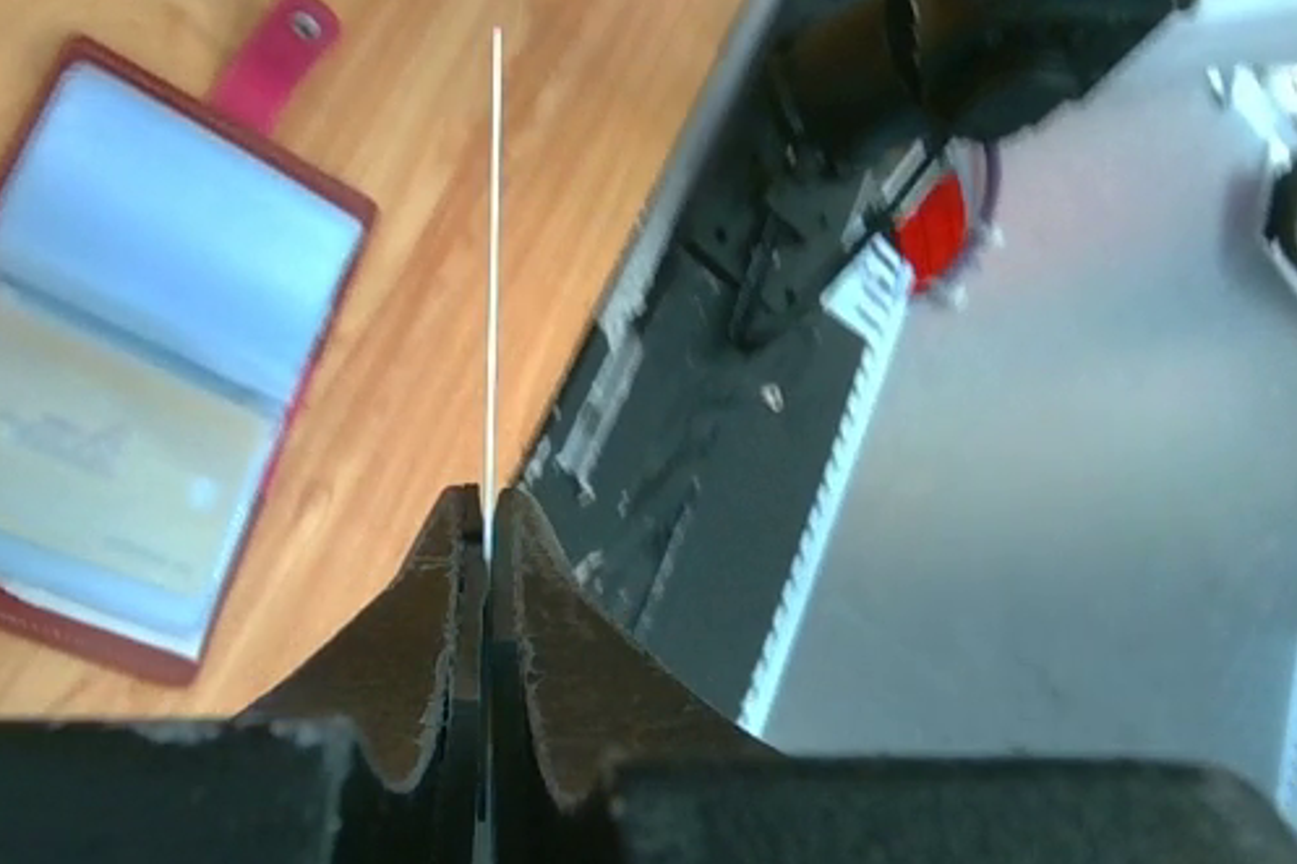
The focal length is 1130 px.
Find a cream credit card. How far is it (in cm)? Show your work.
Position in the image: (58, 439)
Edge pixels: (33, 544), (116, 347)
Size in pixels = sqrt((116 - 33)^2 + (544 - 347)^2) = 214 px
Actual size ≈ 5.6 cm
Depth = focal length * actual size / size in pixels = 1130 * 5.6 / 214 = 29.6 cm
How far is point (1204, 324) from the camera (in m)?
0.62
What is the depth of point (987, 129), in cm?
39.3
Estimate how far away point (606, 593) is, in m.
0.38
